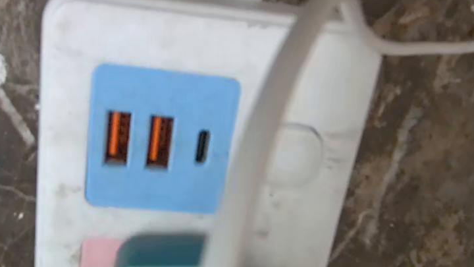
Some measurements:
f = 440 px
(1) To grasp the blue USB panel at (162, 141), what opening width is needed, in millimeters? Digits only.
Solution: 34
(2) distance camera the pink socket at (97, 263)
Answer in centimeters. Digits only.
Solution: 11.3
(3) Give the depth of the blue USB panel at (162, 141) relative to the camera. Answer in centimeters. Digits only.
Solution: 10.7
